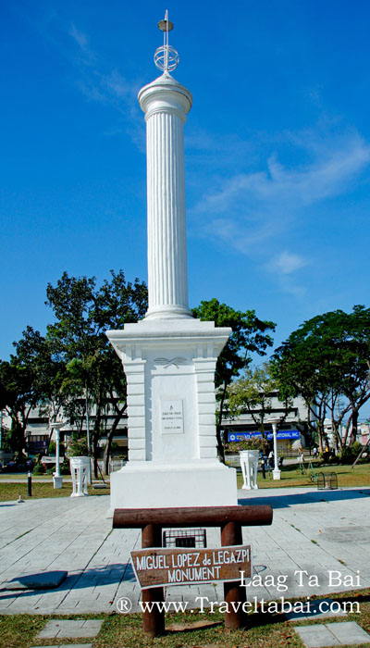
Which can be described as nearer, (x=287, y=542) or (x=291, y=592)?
(x=291, y=592)

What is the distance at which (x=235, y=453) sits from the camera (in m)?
58.9

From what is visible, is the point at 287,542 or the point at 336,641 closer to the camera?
the point at 336,641

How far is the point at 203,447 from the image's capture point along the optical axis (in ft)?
42.0

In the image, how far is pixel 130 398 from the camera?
13062 mm

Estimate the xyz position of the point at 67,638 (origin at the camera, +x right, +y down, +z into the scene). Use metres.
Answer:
(-1.38, 3.67, 5.97)

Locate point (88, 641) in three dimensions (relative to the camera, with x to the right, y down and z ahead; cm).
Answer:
(-111, 364, 585)

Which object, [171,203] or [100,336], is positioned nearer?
[171,203]

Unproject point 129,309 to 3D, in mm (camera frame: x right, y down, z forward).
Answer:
(-4236, -1085, 38656)

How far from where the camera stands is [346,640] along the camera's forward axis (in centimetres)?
562

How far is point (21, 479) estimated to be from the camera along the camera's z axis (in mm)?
36781

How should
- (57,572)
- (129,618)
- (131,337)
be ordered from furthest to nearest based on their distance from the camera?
(131,337), (57,572), (129,618)

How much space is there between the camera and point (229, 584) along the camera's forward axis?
6.29 metres

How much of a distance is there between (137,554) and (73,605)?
1.87 meters

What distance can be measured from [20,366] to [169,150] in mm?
42329

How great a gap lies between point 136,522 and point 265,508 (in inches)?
65.1

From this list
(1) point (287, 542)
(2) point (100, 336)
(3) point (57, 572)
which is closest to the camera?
(3) point (57, 572)

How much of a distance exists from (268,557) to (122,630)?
3880 millimetres

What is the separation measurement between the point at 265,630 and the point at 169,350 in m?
8.07

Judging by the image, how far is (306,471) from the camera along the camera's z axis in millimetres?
34750

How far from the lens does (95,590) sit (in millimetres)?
7809

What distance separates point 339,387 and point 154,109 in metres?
33.4

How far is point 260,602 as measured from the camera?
706cm
